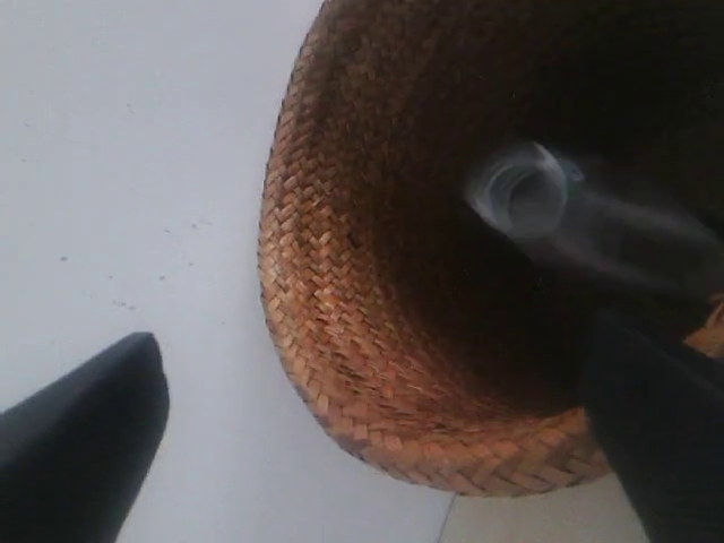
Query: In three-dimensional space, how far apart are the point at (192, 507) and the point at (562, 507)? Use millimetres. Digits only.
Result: 235
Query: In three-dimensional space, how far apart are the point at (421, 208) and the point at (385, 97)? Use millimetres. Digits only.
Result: 66
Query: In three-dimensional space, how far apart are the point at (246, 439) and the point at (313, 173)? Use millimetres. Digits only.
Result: 146
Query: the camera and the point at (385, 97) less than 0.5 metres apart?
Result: yes
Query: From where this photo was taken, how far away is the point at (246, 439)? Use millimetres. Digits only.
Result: 299
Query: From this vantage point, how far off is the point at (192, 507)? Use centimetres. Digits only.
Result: 29.1
